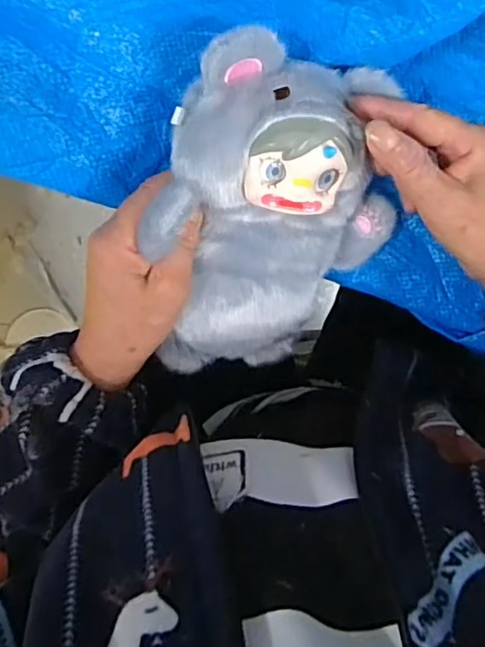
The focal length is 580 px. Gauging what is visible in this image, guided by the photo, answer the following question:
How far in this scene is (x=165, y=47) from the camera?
1.072 ft

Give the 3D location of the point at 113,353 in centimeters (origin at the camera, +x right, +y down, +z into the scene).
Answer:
(-7.0, 1.1, 33.2)

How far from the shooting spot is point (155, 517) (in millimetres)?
283

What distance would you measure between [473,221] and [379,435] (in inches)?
4.81

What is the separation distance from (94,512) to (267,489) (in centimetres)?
8.3

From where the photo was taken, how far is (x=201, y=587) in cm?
25.3

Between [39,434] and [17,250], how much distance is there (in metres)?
0.506

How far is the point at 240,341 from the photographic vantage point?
37.2 cm

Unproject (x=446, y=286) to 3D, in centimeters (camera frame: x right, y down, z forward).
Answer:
(14.1, -3.0, 39.7)

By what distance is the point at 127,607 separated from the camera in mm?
252

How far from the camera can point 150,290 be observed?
0.326 meters

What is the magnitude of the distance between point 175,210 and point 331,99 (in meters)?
0.103

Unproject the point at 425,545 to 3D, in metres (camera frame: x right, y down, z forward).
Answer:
(0.076, 0.086, 0.261)

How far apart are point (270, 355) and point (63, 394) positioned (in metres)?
0.135

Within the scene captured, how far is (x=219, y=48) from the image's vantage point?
27.2 centimetres

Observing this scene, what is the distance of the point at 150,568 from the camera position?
0.263 m

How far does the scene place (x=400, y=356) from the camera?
39.1 centimetres

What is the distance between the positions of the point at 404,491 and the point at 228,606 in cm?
9.2
